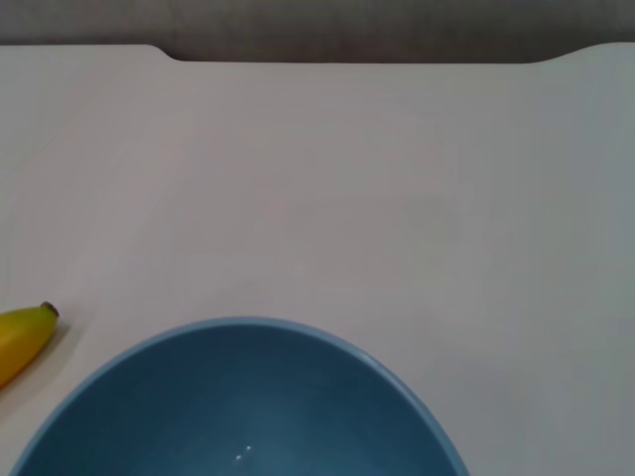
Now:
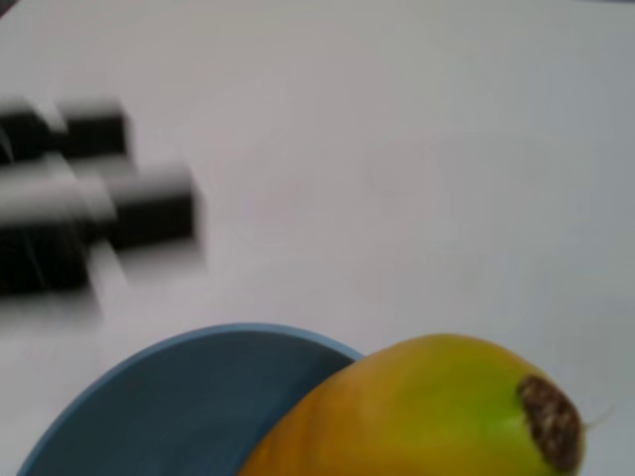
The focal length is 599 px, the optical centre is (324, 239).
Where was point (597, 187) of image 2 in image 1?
[359, 218]
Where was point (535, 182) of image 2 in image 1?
[311, 218]
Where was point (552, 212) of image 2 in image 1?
[323, 242]
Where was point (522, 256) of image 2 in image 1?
[297, 281]
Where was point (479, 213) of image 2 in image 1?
[265, 249]
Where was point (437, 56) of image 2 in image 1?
[237, 116]
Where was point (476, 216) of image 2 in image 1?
[262, 251]
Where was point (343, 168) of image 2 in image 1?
[151, 220]
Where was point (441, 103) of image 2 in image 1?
[238, 157]
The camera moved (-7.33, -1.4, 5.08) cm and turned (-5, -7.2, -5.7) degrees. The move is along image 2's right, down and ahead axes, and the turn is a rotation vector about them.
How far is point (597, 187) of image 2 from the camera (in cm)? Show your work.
In image 1: (359, 218)
Lens distortion: small
Corrected for the turn = (359, 218) rotated by (5, 7.2, 5.7) degrees = (441, 172)
Disparity in x = 441 - 597 = -156 px
Pixels from centre = 441 - 324 = 117 px
Depth = (focal length * move right - pixels from centre * move ahead) / disparity = (599 * (-7.33) - 117 * 5.08) / (-156) = (-4390.67 - 594.36) / (-156) = -4985.03 / (-156) = 32.0 cm
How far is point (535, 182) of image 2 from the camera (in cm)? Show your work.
In image 1: (311, 218)
Lens distortion: small
Corrected for the turn = (311, 218) rotated by (5, 7.2, 5.7) degrees = (391, 168)
Disparity in x = 391 - 535 = -144 px
Pixels from centre = 391 - 324 = 67 px
Depth = (focal length * move right - pixels from centre * move ahead) / disparity = (599 * (-7.33) - 67 * 5.08) / (-144) = (-4390.67 - 340.36) / (-144) = -4731.03 / (-144) = 32.9 cm
